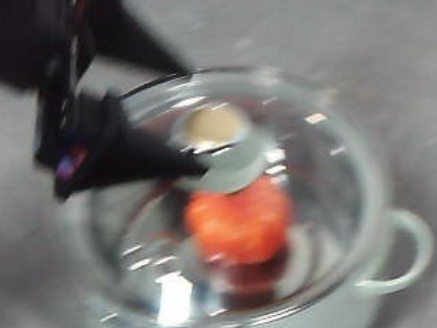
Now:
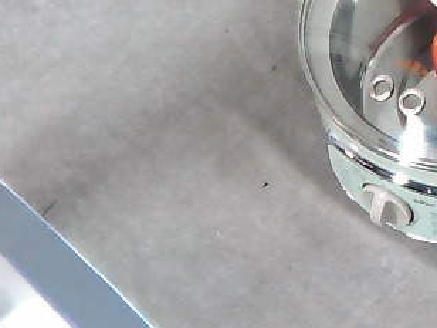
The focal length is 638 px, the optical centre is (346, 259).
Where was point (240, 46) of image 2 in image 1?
out of view
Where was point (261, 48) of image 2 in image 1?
[16, 218]
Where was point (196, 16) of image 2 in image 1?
out of view
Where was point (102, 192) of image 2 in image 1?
out of view
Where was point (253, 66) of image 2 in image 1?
[6, 235]
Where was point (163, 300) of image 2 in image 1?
out of view
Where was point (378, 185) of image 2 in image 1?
out of view
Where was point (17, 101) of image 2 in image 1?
out of view
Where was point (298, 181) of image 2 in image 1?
out of view
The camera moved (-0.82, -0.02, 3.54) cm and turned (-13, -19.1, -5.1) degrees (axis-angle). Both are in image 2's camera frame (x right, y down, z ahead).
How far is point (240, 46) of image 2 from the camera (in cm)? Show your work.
Same point in image 1: out of view, so can't triangulate
Estimated depth: about 61.8 cm
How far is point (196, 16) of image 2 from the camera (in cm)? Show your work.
Same point in image 1: out of view, so can't triangulate
Estimated depth: about 64.5 cm
